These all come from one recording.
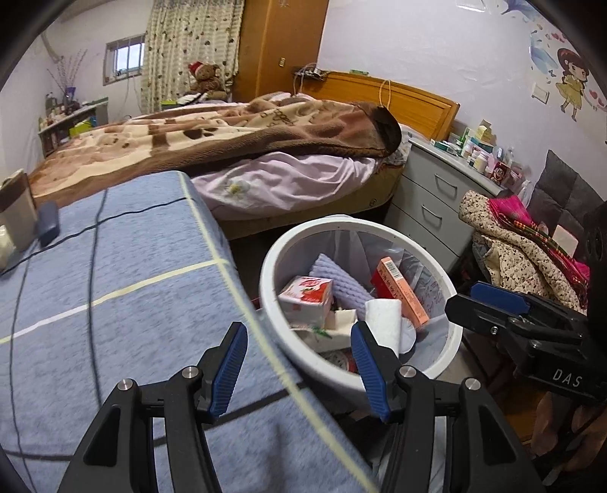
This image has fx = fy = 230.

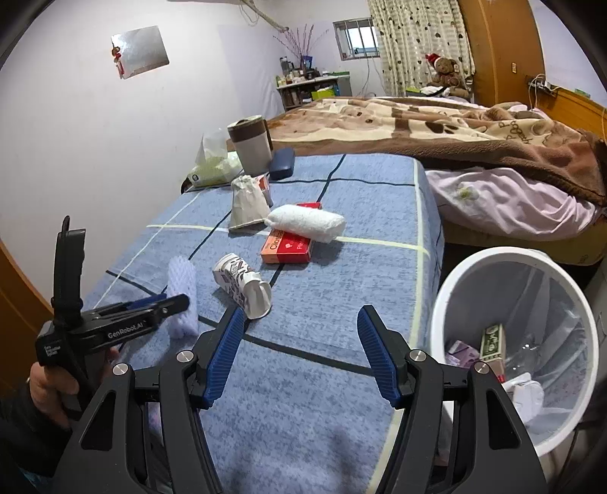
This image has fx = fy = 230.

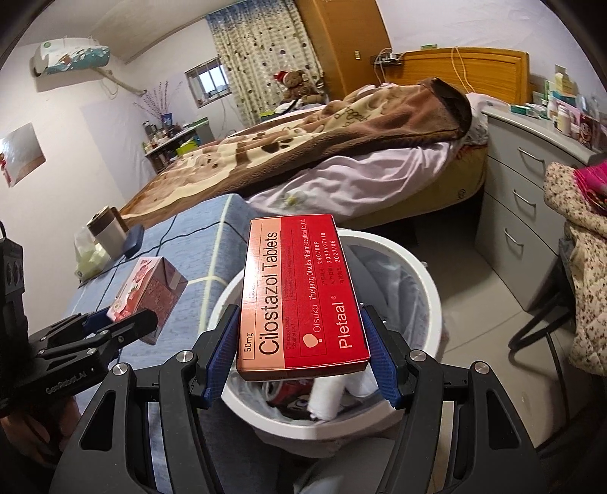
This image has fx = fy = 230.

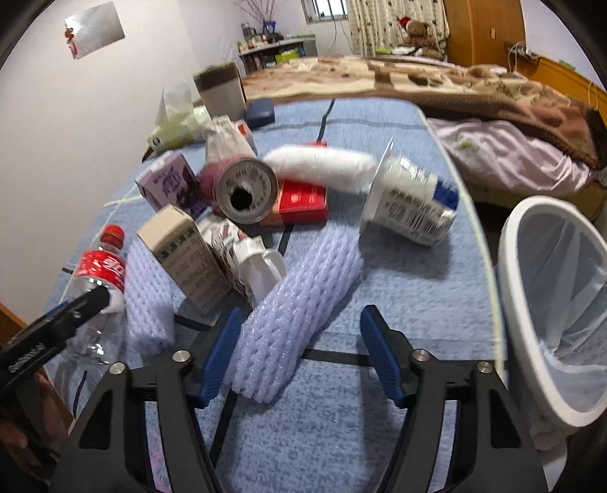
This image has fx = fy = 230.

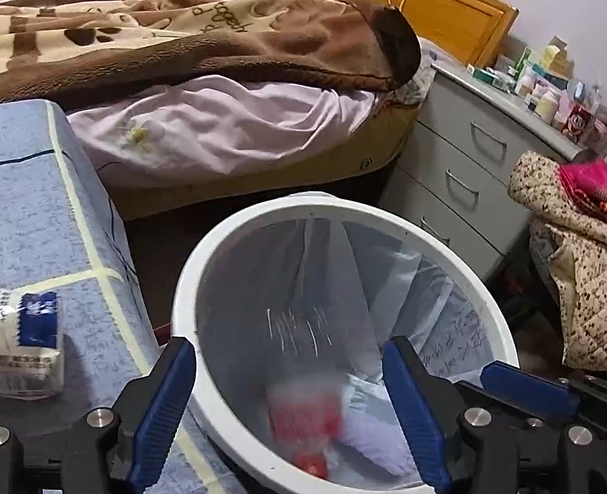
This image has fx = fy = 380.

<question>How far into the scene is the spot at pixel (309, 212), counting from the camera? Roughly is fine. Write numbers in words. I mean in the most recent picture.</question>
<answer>Three hundred five millimetres.</answer>
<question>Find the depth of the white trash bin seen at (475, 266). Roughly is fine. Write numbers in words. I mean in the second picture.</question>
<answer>Two hundred three millimetres.</answer>
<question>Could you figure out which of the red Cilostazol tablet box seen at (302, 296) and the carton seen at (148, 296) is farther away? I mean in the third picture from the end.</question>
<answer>The carton.</answer>
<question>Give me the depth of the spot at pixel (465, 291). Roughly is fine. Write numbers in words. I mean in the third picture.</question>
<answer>Six hundred sixty-seven millimetres.</answer>
